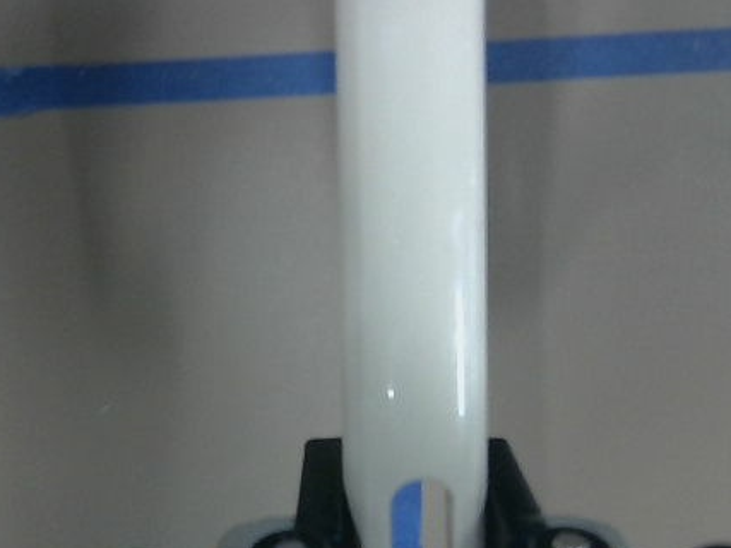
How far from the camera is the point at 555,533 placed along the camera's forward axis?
0.370 feet

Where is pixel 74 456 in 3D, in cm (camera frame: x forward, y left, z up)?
(22.9, 8.4, -5.3)

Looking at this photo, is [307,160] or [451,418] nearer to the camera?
[451,418]

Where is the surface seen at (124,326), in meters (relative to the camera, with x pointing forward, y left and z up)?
(0.214, 0.065, -0.014)

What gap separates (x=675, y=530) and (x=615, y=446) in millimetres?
40

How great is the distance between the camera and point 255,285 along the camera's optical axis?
0.211m

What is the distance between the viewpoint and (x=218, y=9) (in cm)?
18.4

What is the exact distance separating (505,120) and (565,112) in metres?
0.015

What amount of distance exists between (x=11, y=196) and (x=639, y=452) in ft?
0.619

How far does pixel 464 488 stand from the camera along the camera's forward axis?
0.135 meters

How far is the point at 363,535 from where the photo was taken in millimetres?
135

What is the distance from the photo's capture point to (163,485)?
23.4 centimetres

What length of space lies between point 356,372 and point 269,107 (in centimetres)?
8.5

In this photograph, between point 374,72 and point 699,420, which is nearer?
point 374,72

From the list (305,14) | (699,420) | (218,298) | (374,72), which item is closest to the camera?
(374,72)

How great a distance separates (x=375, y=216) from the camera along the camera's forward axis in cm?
13.0

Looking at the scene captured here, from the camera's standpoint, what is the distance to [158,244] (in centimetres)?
20.5

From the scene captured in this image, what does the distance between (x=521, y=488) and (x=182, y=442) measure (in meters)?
0.123

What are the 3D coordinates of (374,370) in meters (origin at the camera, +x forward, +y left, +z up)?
(0.133, -0.001, -0.016)

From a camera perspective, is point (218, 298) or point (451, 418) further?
point (218, 298)

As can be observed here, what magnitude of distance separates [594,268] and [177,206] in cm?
11.0

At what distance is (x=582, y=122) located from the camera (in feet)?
0.652

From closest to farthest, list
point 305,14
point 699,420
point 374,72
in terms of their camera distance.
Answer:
1. point 374,72
2. point 305,14
3. point 699,420
